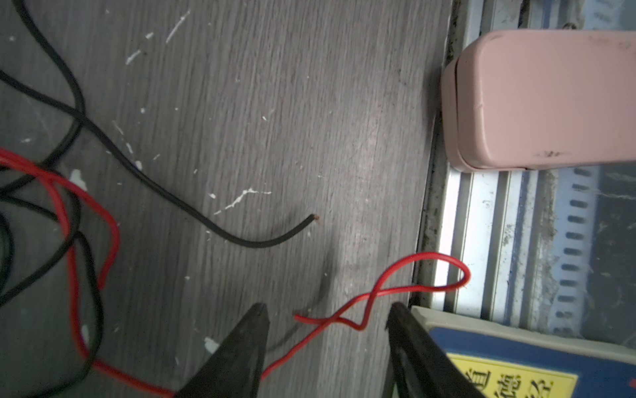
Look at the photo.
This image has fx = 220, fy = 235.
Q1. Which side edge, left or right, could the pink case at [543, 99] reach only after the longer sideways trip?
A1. Left

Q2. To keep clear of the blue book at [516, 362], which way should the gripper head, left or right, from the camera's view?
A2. Left

